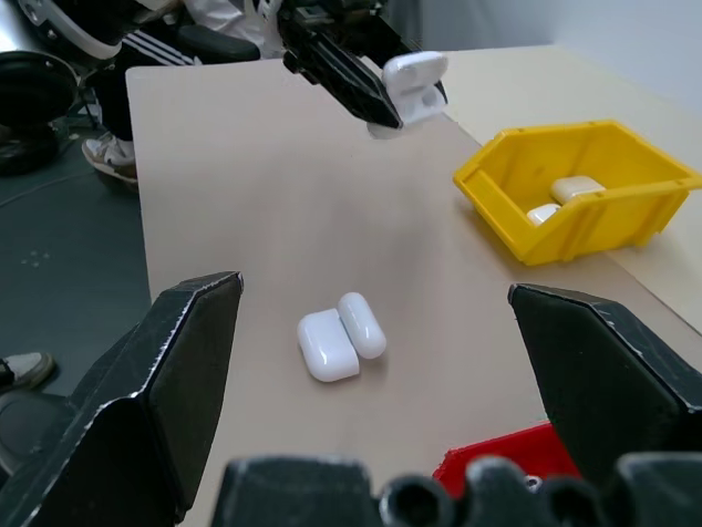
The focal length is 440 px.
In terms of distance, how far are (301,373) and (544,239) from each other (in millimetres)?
206

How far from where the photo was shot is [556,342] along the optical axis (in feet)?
0.274

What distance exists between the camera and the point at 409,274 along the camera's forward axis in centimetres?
34.9

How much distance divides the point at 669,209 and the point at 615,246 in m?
0.049

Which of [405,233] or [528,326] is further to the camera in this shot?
[405,233]

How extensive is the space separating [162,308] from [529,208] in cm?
42.1

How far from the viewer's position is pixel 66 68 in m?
0.294

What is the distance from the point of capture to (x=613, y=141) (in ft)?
1.401

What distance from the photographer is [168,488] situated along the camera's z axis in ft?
0.209

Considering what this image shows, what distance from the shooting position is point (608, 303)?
0.243ft

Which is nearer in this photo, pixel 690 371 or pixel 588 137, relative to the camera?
pixel 690 371

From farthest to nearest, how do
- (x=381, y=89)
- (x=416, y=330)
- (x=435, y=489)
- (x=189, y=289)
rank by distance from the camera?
(x=416, y=330), (x=381, y=89), (x=189, y=289), (x=435, y=489)

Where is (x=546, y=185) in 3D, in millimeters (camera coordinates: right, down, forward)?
(198, -79, 442)

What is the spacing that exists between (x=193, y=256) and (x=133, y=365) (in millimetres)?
302

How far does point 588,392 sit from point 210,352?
66 mm

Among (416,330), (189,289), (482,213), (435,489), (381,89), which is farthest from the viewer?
(482,213)

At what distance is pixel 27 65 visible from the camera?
27.5 centimetres

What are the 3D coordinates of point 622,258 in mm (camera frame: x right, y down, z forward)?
(239, -4, 384)

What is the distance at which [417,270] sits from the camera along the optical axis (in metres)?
0.352

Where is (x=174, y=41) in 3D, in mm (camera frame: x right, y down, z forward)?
(-426, -537, 1045)

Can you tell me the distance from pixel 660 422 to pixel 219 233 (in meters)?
0.347

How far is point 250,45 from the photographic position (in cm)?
88.9
